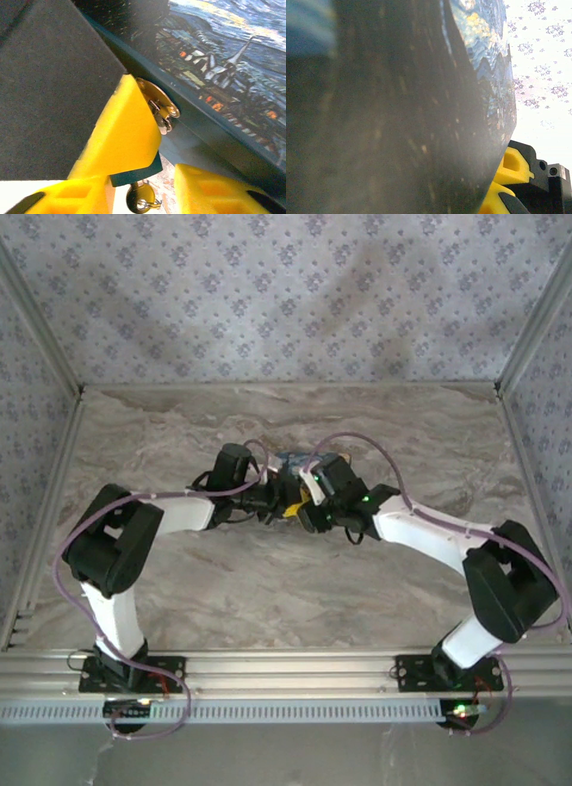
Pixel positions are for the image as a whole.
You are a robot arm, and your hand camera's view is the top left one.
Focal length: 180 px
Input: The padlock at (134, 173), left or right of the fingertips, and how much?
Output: 0.5 centimeters to the left
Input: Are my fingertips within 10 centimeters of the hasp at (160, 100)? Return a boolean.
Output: True
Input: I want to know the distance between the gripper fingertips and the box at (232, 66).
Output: 6.6 centimeters
